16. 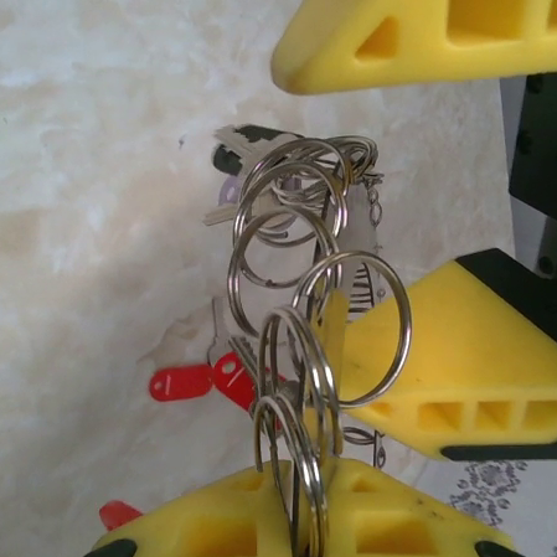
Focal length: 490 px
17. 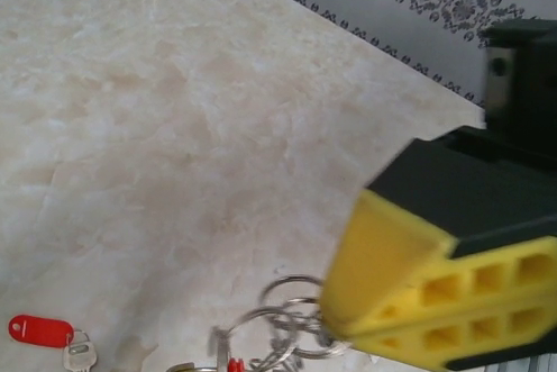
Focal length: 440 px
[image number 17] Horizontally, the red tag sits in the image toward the left.
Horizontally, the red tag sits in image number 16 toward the left.
